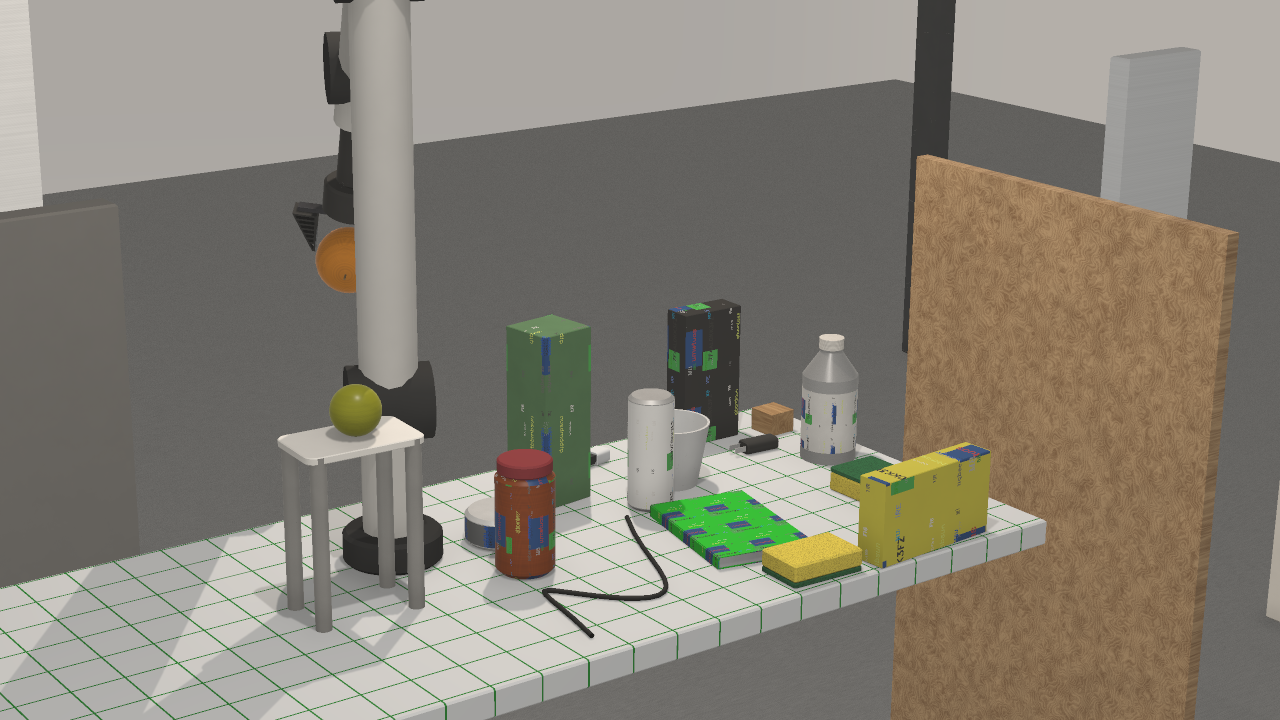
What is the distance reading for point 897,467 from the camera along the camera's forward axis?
2388 millimetres

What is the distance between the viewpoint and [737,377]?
2752 millimetres

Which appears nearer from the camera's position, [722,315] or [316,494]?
[316,494]

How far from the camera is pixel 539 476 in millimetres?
2300

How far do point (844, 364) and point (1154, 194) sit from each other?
8.370 ft

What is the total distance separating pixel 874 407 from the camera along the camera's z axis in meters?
4.882

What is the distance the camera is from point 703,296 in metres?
5.731

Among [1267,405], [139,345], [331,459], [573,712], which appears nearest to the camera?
[331,459]

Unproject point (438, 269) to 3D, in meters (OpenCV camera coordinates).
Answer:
(-0.544, -0.244, 5.964)

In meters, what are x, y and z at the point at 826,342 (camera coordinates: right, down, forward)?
(0.224, -0.021, 2.649)

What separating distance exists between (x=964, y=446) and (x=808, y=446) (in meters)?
0.274

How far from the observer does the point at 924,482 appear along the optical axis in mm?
2380

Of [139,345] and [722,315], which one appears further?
[139,345]

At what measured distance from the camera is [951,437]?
9.848 feet

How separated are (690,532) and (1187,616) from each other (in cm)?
69.3

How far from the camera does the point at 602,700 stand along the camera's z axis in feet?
11.444

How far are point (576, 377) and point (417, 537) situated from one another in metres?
0.352

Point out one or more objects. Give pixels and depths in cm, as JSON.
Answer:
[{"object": "jar", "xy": [524, 514], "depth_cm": 230.4}]
